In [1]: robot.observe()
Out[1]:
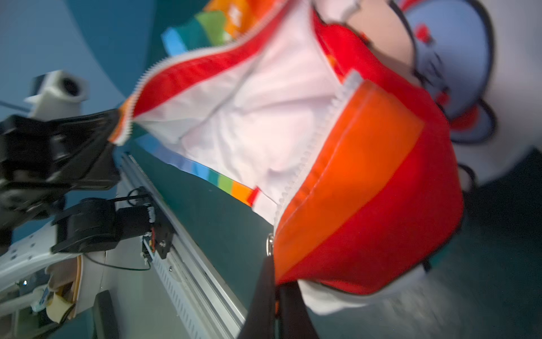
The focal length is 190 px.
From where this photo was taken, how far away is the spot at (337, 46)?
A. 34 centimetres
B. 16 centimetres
B

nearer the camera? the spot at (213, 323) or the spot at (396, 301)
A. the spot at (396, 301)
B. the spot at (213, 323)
A

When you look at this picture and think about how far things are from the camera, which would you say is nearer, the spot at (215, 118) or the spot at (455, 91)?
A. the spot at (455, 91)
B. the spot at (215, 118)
A

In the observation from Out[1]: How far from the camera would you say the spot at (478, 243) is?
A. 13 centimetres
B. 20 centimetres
A

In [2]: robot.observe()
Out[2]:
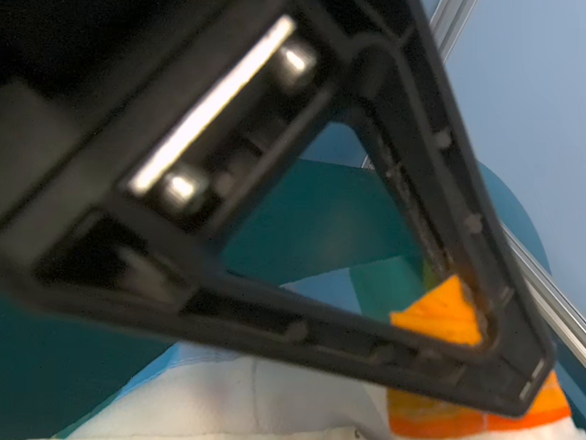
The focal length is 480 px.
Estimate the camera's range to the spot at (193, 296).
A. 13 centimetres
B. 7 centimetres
B

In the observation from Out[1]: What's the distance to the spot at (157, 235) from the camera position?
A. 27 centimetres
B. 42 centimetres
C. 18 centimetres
B

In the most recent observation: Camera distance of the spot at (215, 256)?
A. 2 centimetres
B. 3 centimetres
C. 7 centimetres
C

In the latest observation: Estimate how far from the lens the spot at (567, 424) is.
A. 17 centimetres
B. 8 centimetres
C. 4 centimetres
B

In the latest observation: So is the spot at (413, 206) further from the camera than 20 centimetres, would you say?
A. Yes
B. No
B

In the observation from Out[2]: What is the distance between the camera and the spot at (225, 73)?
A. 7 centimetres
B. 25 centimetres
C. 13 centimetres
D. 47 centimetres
A

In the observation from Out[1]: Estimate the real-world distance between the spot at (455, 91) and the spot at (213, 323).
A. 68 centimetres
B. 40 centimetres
B

